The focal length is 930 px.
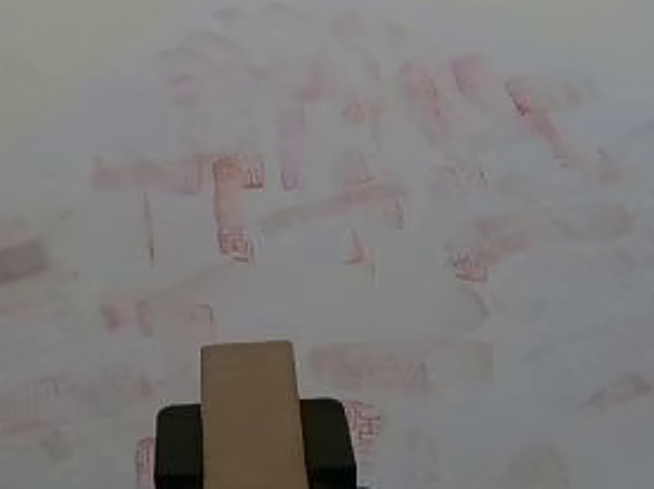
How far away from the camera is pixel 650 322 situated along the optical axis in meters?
0.24

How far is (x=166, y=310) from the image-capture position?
8.86 inches

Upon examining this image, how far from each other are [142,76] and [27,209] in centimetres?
6.7

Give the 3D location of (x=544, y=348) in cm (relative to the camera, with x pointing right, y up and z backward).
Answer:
(5.1, -2.4, -22.9)

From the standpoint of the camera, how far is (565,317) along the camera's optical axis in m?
0.24

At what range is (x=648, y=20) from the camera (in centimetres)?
33.2

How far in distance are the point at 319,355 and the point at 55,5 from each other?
17.2 centimetres

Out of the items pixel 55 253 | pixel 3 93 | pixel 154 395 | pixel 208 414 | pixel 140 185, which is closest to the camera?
pixel 208 414

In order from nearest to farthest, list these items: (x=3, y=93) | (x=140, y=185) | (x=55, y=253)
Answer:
1. (x=55, y=253)
2. (x=140, y=185)
3. (x=3, y=93)

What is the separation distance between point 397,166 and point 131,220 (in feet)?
0.26

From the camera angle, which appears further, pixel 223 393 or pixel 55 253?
pixel 55 253

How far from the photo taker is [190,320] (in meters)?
0.22

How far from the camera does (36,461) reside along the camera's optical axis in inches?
7.62

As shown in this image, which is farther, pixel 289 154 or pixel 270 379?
pixel 289 154

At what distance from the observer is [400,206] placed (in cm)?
25.8

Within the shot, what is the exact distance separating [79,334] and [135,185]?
0.174ft

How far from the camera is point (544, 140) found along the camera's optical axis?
283mm

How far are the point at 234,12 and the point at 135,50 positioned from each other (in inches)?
1.59

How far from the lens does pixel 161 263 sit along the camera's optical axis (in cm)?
23.6

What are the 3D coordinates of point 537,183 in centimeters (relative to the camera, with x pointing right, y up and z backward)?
(5.9, 1.8, -27.0)

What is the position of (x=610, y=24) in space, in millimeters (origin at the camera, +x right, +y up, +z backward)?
(97, 76, -328)

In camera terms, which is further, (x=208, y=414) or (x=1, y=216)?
(x=1, y=216)
